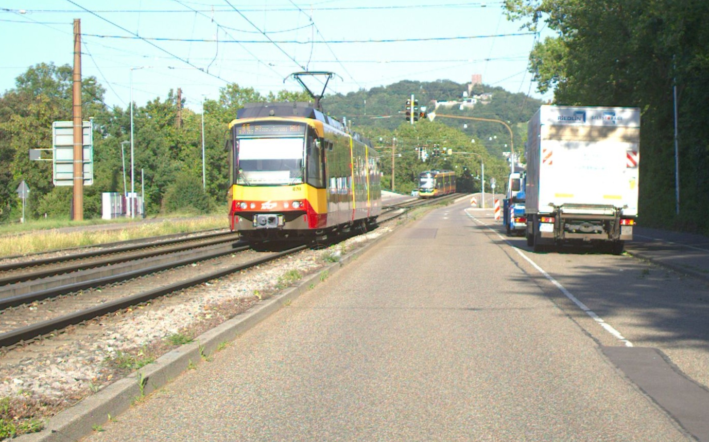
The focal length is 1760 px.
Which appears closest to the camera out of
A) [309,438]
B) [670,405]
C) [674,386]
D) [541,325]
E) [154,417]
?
[309,438]

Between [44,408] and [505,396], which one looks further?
[505,396]

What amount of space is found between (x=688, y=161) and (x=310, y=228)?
30066 millimetres

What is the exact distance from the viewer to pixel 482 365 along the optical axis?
15.7m

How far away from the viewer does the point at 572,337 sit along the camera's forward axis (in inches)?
750

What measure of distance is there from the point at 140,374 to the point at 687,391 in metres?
4.25

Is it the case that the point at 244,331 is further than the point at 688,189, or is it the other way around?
the point at 688,189

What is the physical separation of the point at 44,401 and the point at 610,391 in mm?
4735

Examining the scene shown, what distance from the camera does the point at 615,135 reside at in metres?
44.9

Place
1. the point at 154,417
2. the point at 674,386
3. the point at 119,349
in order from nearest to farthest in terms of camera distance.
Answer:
1. the point at 154,417
2. the point at 674,386
3. the point at 119,349

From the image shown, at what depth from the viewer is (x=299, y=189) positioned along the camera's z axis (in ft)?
147

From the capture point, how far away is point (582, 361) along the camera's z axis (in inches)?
639

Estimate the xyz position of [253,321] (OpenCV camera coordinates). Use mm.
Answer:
(-1083, 1074, 18994)

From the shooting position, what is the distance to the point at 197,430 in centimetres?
1116

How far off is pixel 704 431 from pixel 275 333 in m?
8.20

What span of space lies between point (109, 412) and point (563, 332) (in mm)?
9283

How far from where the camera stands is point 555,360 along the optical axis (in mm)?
16338

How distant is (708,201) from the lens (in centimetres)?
6277

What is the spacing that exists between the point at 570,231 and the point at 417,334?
1062 inches

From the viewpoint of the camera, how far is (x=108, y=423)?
1113 centimetres

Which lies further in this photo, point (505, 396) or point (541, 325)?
point (541, 325)

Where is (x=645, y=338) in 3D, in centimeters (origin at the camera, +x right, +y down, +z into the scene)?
(315, 127, 1905)

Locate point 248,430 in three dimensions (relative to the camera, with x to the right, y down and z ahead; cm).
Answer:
(-67, 133, 1131)
